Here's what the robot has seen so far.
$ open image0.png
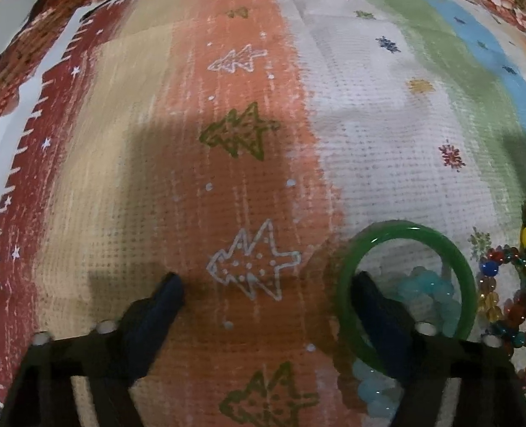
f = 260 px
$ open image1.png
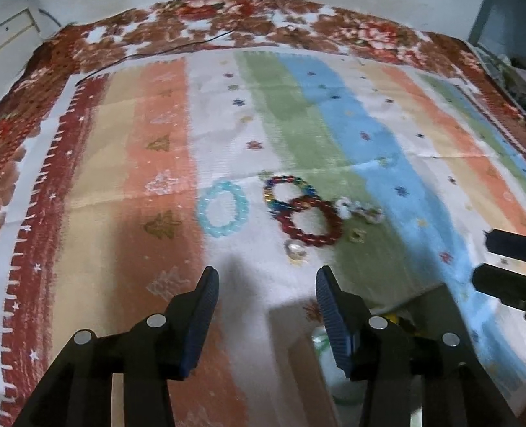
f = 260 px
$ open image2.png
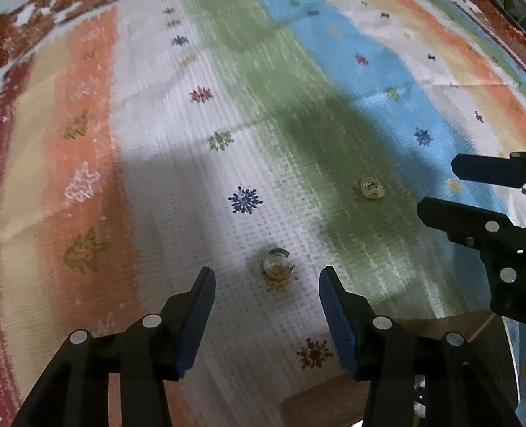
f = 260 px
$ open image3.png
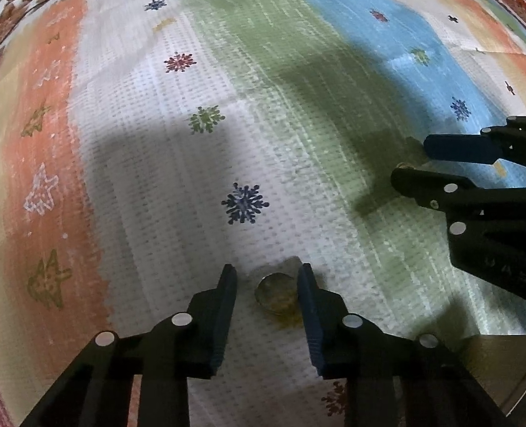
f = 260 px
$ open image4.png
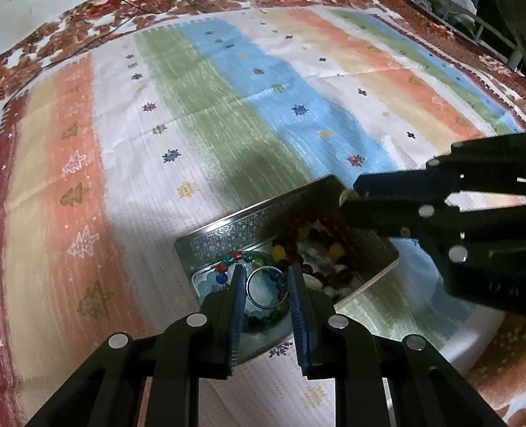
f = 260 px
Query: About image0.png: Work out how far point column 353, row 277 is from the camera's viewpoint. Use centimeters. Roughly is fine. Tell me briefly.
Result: Roughly 11 centimetres.
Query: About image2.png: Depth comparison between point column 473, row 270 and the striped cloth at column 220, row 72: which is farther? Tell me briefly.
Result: The striped cloth at column 220, row 72.
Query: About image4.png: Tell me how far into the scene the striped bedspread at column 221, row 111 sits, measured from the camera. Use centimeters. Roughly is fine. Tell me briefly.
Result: Its depth is about 34 centimetres.
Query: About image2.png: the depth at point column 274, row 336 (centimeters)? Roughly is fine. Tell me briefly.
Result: Looks like 15 centimetres.
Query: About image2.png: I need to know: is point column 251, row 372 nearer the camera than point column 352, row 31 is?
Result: yes
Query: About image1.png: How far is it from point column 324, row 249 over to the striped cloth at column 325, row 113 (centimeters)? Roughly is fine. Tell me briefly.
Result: Close to 27 centimetres.
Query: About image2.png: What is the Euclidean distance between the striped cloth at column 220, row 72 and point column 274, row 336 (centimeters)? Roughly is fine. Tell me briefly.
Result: 24 centimetres
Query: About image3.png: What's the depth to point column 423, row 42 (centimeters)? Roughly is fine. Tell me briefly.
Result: 17 centimetres from the camera.
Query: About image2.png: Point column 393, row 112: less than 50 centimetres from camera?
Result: yes
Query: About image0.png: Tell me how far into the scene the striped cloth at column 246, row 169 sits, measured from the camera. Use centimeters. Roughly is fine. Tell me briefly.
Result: The depth is 13 centimetres.
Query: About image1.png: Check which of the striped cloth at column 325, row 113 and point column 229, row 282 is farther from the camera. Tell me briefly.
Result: The striped cloth at column 325, row 113, by depth.
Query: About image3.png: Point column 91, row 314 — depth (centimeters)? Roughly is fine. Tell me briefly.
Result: It's 11 centimetres away.
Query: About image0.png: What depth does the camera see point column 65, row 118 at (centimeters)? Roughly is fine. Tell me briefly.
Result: Depth: 16 centimetres.
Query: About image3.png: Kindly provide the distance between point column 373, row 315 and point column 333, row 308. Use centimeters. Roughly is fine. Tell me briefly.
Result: Straight line: 5 centimetres.
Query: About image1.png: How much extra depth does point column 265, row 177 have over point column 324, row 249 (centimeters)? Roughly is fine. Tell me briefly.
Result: Depth difference is 5 centimetres.
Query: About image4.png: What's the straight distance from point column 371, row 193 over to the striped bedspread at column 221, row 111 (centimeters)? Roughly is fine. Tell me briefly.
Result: About 27 centimetres.
